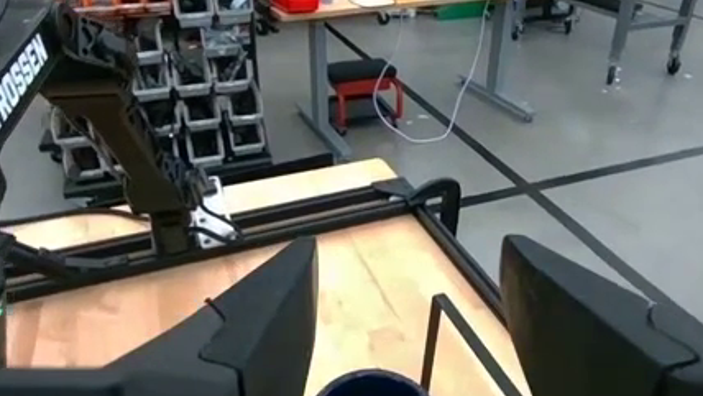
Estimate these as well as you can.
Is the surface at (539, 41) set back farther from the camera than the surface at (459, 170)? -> yes
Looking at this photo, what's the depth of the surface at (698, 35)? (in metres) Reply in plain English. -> The depth is 4.43 m.
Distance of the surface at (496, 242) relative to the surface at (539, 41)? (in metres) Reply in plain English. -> Roughly 2.79 m in a straight line.
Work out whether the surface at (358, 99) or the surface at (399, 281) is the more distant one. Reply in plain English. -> The surface at (358, 99) is the farther one.
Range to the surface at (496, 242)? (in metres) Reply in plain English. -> I'd say 2.13 m.
